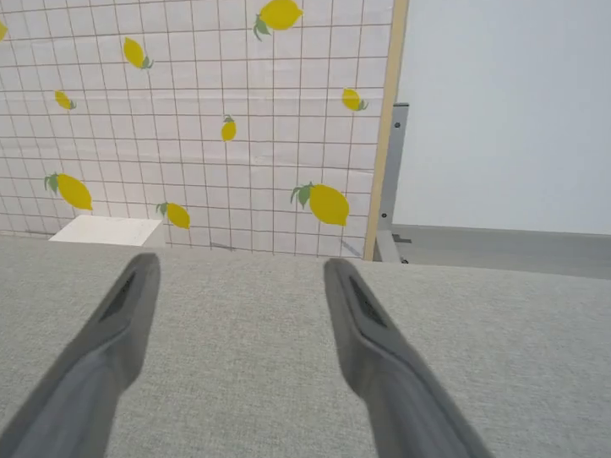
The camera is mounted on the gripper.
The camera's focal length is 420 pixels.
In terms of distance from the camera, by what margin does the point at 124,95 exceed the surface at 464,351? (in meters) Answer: Approximately 0.477 m.
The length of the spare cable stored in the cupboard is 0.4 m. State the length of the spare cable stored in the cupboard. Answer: The spare cable stored in the cupboard is 0.4 m long.
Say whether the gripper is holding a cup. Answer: No, there is no cup between the gripper's fingers.
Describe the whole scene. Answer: Two dark, blurry gripper fingers reach in from the bottom edge over a bare, grey speckled surface. Behind it stands a white sheet with a grid of lines and yellow lemons with green leaves, edged by a light wooden-looking strip. To the right is a plain pale area with a grey metal-looking frame.
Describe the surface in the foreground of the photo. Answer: A flat, speckled grey surface
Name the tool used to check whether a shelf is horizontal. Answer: A spirit level
